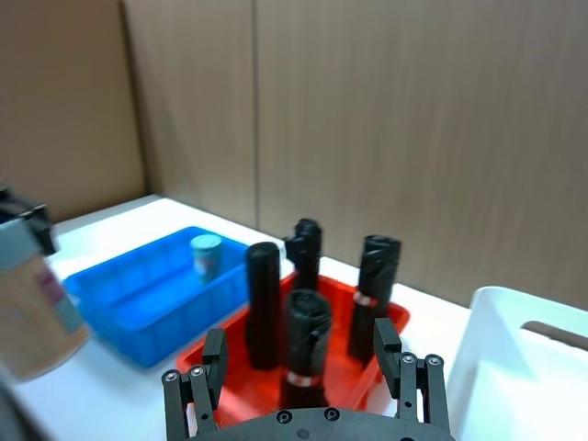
Prompt: Which is the more distant of point x=78, y=174 and point x=43, y=215?
Response: Point x=78, y=174

Prompt: Please report the distance between the lens and point x=548, y=153. Give it in centimetres.
Response: About 45.1 cm

Prompt: How much distance separates the camera from point x=142, y=226 (centimetres)?
Response: About 81.1 cm

Prompt: How far apart are point x=142, y=226 and point x=397, y=77 in real space, point to point (centimetres)?
Response: About 60.8 cm

Prompt: Give me the range from the camera to point x=397, y=77. Give it in centimetres.
Response: About 52.9 cm

